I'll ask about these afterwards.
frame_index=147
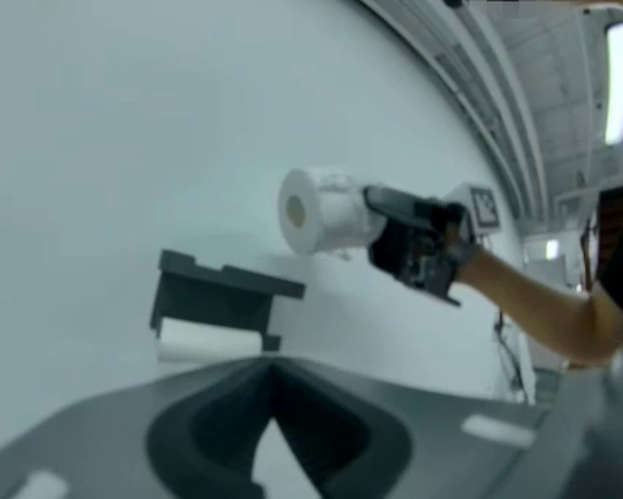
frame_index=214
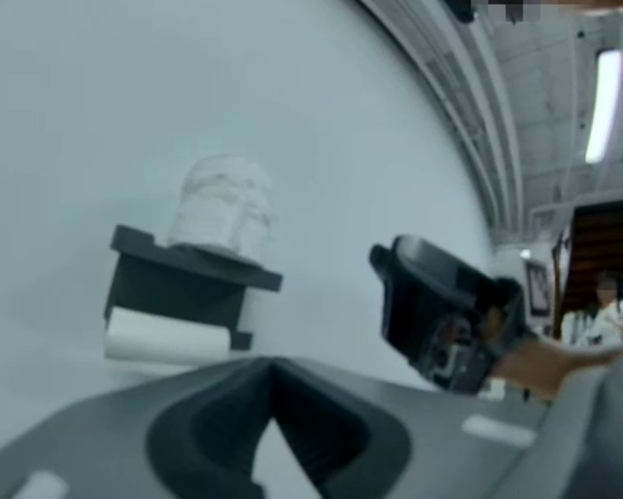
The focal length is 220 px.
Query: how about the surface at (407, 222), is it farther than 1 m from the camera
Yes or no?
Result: No
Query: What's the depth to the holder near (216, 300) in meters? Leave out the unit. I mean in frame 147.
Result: 0.278
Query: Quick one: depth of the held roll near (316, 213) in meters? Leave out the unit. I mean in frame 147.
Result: 0.229
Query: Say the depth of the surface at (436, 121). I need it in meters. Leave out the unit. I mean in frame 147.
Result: 0.966
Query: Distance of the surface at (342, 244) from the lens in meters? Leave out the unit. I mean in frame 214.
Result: 0.450
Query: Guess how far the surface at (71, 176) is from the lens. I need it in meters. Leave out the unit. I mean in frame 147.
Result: 0.178
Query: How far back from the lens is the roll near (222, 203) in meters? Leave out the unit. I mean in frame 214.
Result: 0.172
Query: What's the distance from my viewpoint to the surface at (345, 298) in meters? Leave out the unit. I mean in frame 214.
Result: 0.444
